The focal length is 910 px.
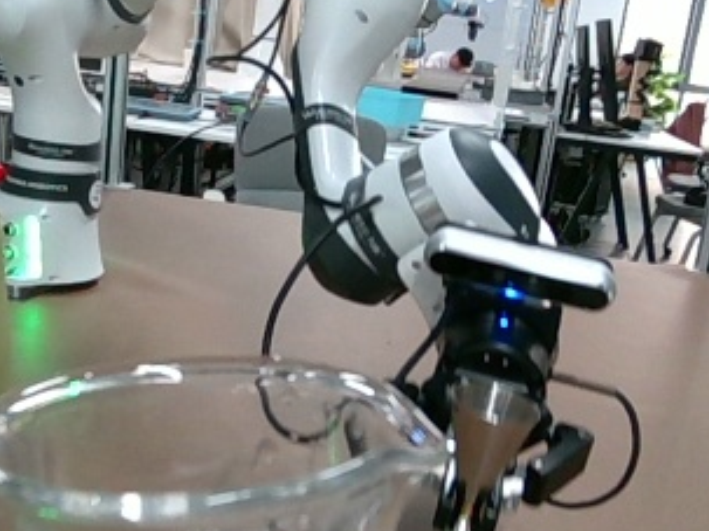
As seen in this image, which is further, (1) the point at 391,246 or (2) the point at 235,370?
(1) the point at 391,246

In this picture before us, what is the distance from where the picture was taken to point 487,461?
552 millimetres

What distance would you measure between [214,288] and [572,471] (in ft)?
2.275

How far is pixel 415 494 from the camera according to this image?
0.704 metres

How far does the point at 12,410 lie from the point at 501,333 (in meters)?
0.456

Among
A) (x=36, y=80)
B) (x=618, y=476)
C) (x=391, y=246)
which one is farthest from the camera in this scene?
(x=36, y=80)

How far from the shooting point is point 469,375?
1.840 ft

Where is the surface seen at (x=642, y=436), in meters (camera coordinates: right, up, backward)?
(0.290, -0.172, -0.943)

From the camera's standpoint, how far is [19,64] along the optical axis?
1.014 metres

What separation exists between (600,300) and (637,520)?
0.297 meters

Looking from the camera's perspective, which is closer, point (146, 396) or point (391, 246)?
point (146, 396)

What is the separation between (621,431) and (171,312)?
53.3cm

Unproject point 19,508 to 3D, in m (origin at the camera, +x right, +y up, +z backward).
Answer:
(-0.038, -0.028, -0.102)

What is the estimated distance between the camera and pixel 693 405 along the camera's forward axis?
104.2cm

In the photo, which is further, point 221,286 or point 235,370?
point 221,286

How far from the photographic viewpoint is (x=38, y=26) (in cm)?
99.2

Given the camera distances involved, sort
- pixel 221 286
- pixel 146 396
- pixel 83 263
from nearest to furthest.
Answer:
pixel 146 396 → pixel 83 263 → pixel 221 286

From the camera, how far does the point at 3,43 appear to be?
997mm

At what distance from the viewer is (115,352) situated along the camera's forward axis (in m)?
0.960

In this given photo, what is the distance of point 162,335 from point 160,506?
3.091ft

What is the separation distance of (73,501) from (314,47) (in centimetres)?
71.9

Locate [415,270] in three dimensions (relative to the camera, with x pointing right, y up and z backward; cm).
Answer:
(4.4, -0.3, -68.3)

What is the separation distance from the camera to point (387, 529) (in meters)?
0.113
